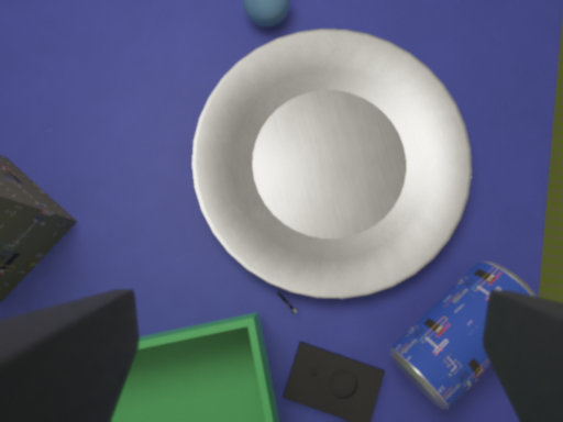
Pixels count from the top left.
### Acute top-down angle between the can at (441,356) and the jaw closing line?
43 deg

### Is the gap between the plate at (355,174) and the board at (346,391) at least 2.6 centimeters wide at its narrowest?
yes

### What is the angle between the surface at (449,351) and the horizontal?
15 deg

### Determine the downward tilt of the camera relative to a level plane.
80 deg

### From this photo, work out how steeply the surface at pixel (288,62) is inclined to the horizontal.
23 deg

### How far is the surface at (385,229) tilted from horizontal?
17 deg

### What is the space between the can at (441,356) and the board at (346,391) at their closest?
1.2 centimeters

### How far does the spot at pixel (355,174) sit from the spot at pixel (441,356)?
18.7 centimeters

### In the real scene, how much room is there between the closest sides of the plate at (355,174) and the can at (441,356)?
3.0 centimeters

